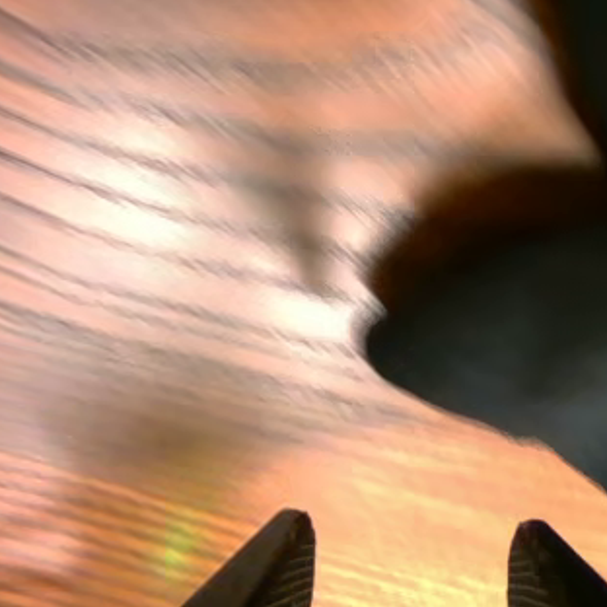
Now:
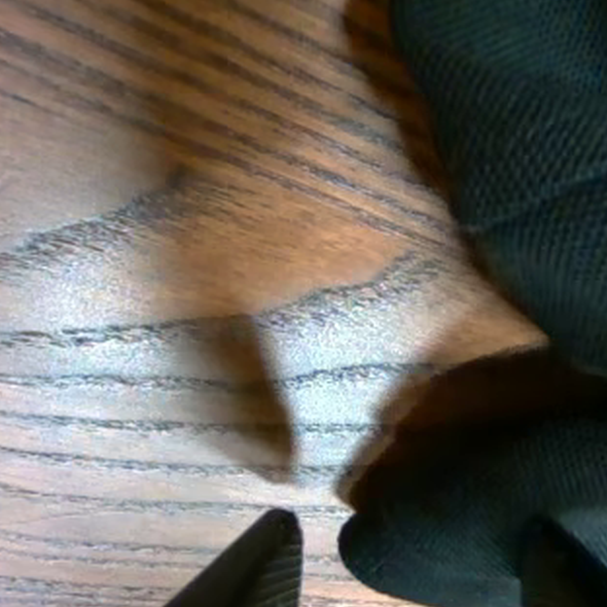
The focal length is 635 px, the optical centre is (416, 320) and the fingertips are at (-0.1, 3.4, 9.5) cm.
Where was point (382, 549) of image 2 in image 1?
[414, 357]
